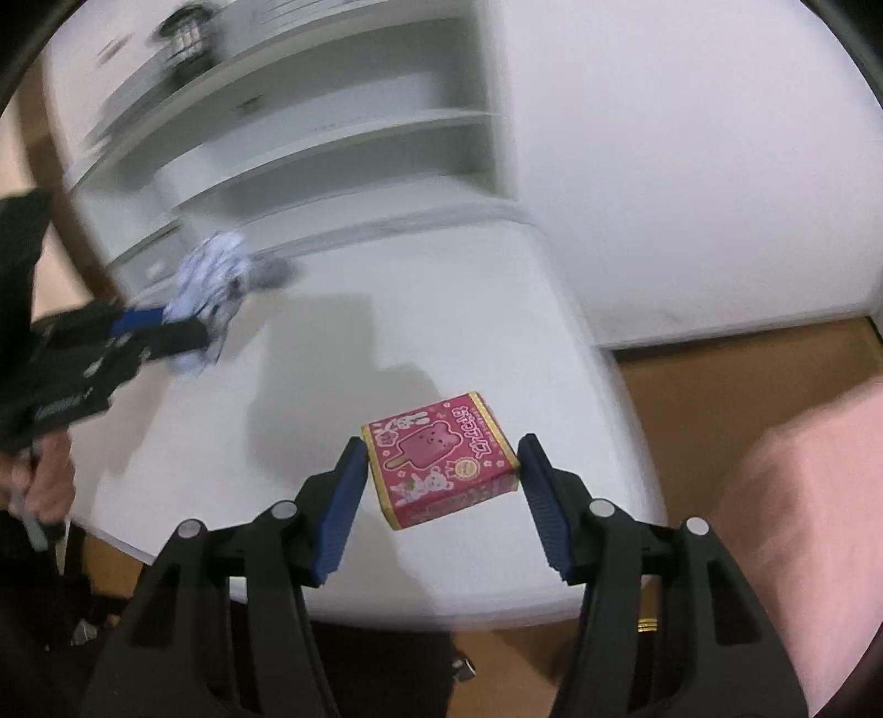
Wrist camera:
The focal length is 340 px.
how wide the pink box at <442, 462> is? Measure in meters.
roughly 0.050m

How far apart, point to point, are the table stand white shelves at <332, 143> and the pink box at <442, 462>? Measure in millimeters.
roughly 412mm

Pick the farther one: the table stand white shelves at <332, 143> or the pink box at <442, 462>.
the table stand white shelves

